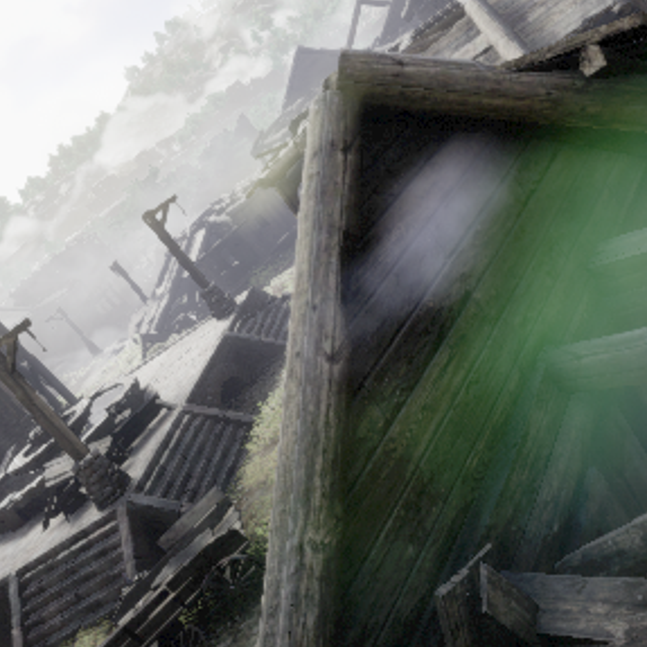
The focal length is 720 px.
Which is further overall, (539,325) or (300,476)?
(539,325)

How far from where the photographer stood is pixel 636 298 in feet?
23.8

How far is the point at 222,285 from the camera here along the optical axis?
3714cm

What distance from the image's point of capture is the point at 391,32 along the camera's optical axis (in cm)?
3940

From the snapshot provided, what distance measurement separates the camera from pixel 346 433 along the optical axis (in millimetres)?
4816

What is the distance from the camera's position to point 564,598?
15.0ft

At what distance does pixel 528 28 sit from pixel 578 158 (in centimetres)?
809

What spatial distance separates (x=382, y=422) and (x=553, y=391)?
1905 mm

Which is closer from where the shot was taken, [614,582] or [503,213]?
[614,582]

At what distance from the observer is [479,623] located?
4300mm

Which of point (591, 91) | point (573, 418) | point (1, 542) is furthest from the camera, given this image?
point (1, 542)

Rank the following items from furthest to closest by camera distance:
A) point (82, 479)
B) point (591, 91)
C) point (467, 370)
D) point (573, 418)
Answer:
point (82, 479) → point (573, 418) → point (467, 370) → point (591, 91)

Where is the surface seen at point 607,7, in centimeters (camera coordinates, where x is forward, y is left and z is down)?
(1325, -564, -624)

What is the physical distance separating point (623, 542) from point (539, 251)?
3.04m

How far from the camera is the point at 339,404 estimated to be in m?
4.80

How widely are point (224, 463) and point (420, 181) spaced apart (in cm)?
1443

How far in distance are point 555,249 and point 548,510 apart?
254 cm

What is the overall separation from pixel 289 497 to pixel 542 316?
328 cm

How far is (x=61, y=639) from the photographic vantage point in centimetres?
1778

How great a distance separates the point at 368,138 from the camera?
5891mm

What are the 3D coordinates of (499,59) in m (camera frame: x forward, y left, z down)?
(14.57, -3.78, -5.65)

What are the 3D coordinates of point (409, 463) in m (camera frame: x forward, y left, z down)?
(5.41, -0.62, 0.95)

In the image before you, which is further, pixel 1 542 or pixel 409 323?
pixel 1 542
